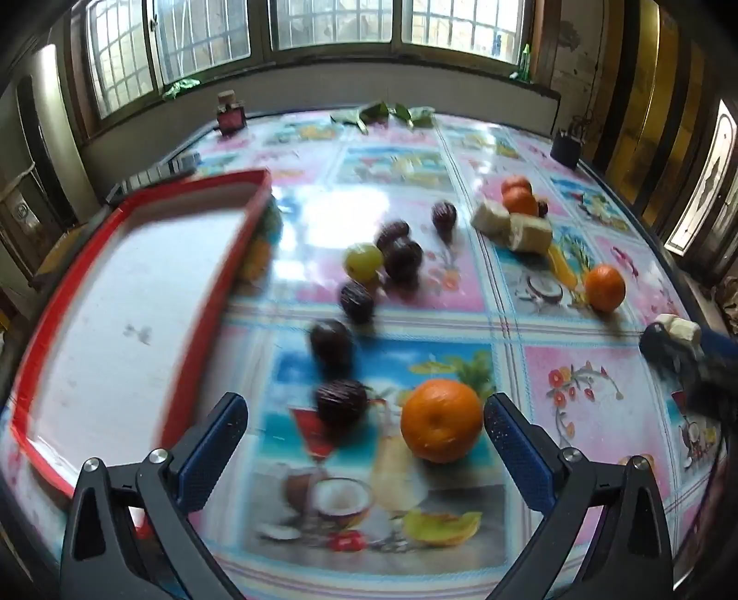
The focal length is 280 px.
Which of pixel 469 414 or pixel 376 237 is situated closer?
pixel 469 414

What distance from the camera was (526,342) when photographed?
0.158 metres

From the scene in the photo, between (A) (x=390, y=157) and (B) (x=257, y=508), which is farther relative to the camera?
(A) (x=390, y=157)

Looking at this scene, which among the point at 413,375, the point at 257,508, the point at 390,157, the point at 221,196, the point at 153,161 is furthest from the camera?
the point at 153,161

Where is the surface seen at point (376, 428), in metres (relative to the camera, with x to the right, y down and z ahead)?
(0.005, 0.056, 0.130)

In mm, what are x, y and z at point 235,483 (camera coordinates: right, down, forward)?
(-63, 83, 110)

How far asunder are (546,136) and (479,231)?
0.510 meters

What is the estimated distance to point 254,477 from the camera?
113mm

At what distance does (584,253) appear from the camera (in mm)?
216

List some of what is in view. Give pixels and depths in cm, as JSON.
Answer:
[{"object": "small red bottle", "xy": [231, 118], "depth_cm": 41.6}, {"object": "green fruit", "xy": [364, 261], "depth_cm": 17.4}, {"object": "dark cup", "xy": [565, 147], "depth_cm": 34.7}, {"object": "dark round fruit", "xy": [341, 400], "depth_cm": 12.3}, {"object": "red-rimmed tray", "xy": [221, 277], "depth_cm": 15.8}, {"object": "orange", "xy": [440, 420], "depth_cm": 10.2}]

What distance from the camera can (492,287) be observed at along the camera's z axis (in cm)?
18.5

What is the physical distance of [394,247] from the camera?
0.175 meters

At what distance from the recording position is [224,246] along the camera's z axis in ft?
0.680

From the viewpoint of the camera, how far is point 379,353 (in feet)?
0.511

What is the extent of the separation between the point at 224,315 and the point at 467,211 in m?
0.222

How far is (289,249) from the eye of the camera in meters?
0.207

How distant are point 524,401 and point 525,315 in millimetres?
61

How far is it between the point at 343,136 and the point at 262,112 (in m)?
0.318
